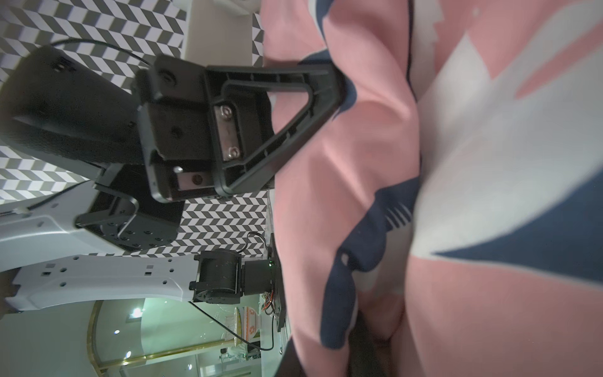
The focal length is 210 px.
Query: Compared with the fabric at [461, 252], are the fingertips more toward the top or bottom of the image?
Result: bottom
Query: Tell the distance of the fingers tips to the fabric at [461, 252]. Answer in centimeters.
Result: 6.4 cm
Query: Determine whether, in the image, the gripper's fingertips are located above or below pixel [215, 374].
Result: above
